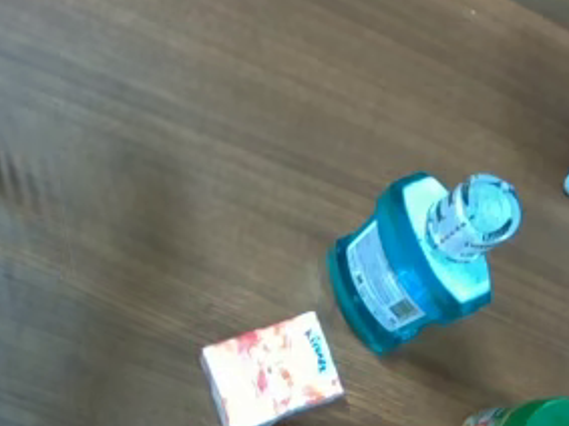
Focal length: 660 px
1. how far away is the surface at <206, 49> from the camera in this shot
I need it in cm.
Approximately 47.9 cm
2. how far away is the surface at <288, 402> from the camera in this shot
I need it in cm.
Approximately 37.0 cm
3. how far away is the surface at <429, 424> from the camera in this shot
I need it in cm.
Approximately 41.4 cm
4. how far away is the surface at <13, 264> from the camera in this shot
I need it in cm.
Approximately 39.7 cm
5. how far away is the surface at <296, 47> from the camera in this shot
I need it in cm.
Approximately 49.6 cm
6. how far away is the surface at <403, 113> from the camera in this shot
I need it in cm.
Approximately 49.6 cm
